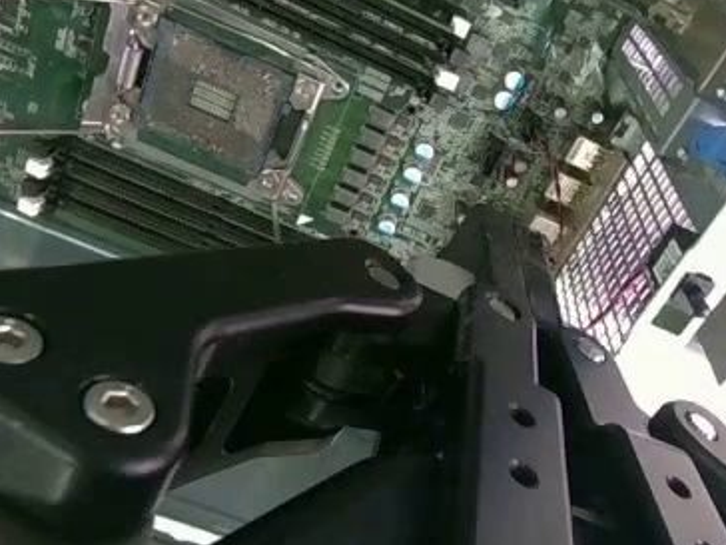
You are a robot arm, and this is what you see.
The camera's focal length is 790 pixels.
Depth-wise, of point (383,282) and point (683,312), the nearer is point (383,282).
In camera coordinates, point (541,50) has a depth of 32.5cm.
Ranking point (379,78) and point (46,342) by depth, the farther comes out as point (379,78).
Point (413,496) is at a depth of 8.4cm.
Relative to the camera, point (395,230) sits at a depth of 37.4cm.
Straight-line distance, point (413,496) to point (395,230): 29.4cm.
